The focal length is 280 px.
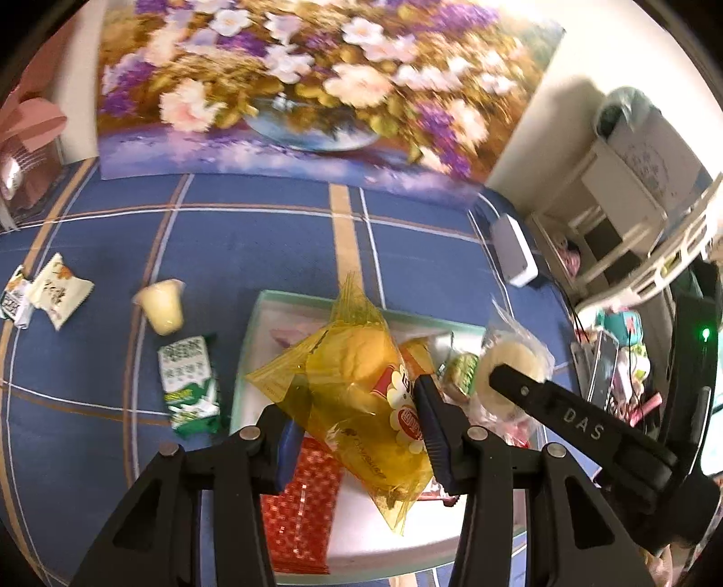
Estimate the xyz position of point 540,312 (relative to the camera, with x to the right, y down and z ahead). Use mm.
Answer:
(290, 3, 379)

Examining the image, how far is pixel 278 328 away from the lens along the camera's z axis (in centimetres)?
22.0

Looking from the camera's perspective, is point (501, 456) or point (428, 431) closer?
point (501, 456)

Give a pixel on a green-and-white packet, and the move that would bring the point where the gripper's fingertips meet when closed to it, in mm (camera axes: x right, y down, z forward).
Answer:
[190,384], offset (-122, 19, 38)

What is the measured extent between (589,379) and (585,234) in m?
0.594

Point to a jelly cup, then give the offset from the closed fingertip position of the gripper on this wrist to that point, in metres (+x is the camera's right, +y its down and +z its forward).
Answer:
[161,305], offset (-0.155, -0.038, 0.046)

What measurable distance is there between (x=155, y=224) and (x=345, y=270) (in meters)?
0.226

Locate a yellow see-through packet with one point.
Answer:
[357,379]

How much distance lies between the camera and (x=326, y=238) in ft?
0.987

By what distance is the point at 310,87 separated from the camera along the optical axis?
0.236 metres

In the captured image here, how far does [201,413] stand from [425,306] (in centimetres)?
24.3

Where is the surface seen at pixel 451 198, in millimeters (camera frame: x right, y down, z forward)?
(145, -177, 398)

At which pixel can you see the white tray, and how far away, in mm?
(312, 300), 229 mm

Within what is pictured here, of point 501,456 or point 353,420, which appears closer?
point 501,456

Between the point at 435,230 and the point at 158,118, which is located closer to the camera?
the point at 158,118

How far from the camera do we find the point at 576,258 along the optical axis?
0.559m

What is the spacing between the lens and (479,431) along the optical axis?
0.075 meters

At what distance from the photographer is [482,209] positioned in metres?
0.448

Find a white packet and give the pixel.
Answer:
[59,294]

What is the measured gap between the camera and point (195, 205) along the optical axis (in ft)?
0.869

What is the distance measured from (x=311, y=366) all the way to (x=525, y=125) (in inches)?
22.11

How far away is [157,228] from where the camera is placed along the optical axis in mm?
236
